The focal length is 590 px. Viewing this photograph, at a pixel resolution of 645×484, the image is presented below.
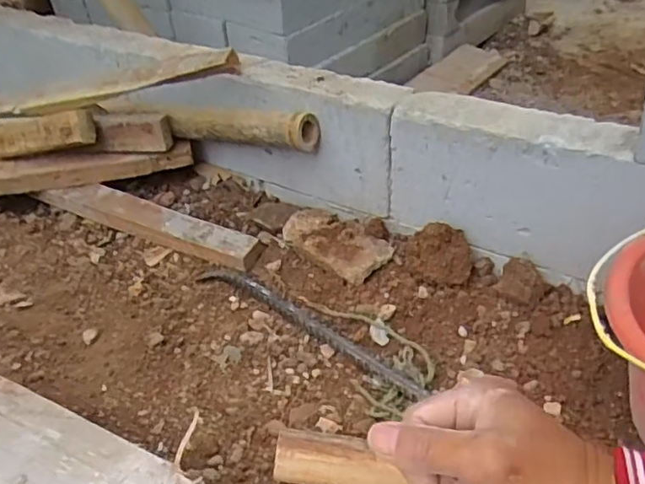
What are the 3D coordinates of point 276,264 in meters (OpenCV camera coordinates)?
(-0.077, 0.037, 0.982)

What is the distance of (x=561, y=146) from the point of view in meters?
0.76

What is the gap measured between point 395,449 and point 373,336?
527 millimetres

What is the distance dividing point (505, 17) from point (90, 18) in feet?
5.03

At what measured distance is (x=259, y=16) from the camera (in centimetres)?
136.6

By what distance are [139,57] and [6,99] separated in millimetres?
290

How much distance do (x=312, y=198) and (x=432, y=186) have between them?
252 millimetres

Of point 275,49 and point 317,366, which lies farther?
point 275,49

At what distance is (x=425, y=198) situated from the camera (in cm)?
93.0

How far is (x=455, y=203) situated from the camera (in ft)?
2.94

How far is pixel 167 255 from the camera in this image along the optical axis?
1.01 m

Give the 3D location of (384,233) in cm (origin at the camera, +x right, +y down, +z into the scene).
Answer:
(10.3, -1.3, 96.9)

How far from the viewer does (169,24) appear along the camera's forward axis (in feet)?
5.22

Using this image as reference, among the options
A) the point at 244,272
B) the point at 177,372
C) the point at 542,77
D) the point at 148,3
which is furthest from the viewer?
the point at 542,77

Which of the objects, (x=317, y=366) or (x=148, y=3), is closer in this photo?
(x=317, y=366)

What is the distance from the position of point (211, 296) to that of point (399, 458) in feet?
2.17

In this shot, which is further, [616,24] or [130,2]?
[616,24]

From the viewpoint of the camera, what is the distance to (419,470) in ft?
0.99

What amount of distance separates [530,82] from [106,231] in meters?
1.46

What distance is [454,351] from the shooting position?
812 millimetres

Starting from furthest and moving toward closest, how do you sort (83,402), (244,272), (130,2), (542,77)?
(542,77) > (130,2) > (244,272) > (83,402)

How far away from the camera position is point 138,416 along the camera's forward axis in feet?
2.26

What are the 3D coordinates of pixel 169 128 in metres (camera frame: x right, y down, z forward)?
(-0.281, -0.209, 1.092)
